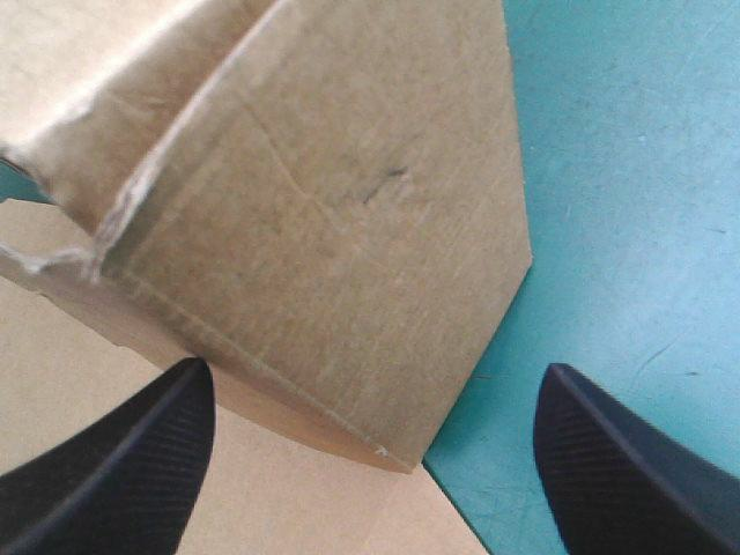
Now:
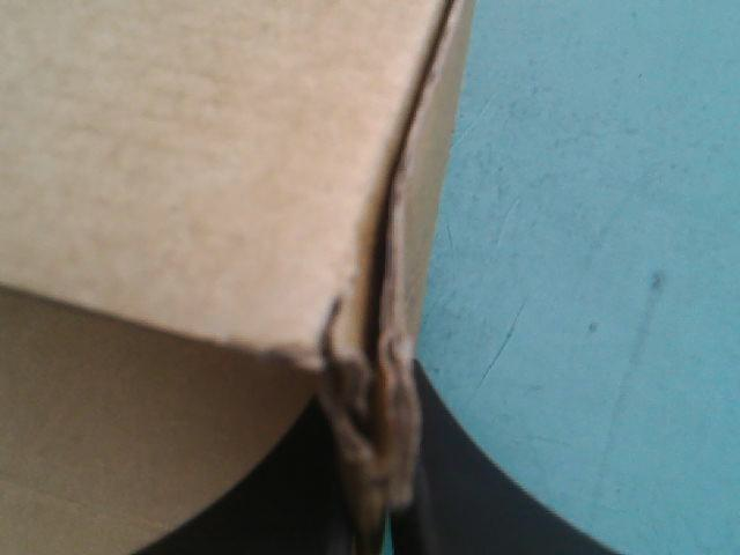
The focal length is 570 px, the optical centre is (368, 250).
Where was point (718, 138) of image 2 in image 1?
out of view
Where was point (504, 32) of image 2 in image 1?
out of view
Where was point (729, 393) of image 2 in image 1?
out of view
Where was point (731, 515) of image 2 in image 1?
out of view
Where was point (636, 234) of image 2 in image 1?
out of view
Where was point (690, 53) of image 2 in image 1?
out of view
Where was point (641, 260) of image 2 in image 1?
out of view
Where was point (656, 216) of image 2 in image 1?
out of view
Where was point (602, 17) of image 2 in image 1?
out of view
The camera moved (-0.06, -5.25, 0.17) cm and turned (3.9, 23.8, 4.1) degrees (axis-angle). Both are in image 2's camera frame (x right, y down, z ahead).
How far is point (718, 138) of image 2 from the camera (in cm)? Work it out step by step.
Same point in image 1: out of view, so can't triangulate
Depth ≈ 28.1 cm
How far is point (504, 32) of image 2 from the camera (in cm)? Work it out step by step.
Same point in image 1: out of view, so can't triangulate
Depth ≈ 30.2 cm
